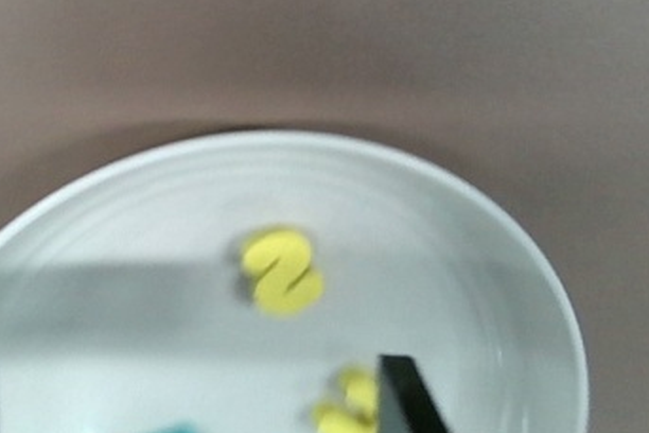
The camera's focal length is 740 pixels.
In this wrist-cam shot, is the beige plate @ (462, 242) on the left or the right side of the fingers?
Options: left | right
right
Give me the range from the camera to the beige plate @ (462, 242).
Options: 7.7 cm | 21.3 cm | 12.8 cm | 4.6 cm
21.3 cm
